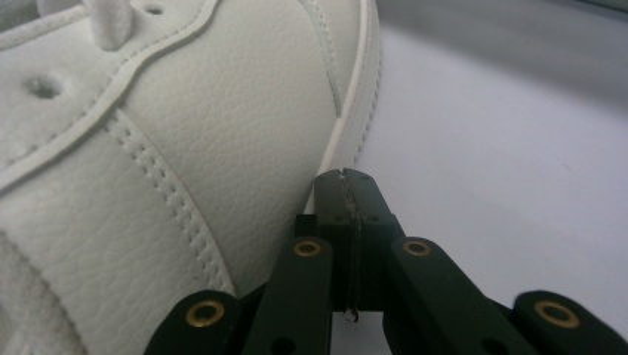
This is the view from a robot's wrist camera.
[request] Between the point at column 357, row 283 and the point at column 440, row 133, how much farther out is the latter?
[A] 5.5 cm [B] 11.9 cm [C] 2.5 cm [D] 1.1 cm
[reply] [A] 5.5 cm
